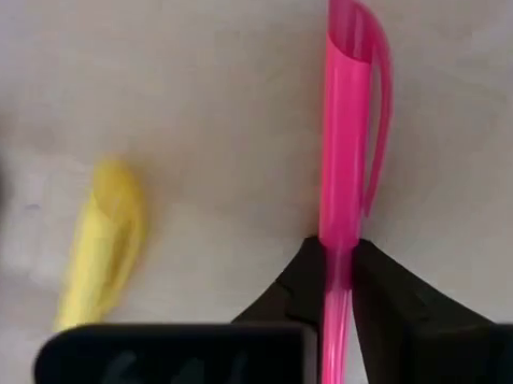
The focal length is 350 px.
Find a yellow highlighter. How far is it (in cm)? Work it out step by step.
Pixel: (101, 250)
Edge pixels: (73, 242), (137, 257)
Size in pixels = √((137 − 73)² + (257 − 242)²) = 66 px
Real size ≈ 2.0 cm
Depth = focal length × real size ÷ size in pixels = 350 × 2.0 ÷ 66 = 10.6 cm
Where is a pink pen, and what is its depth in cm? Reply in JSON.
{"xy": [348, 138], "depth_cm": 9.1}
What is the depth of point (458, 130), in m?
0.095
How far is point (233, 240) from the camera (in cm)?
10.7
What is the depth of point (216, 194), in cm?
10.2
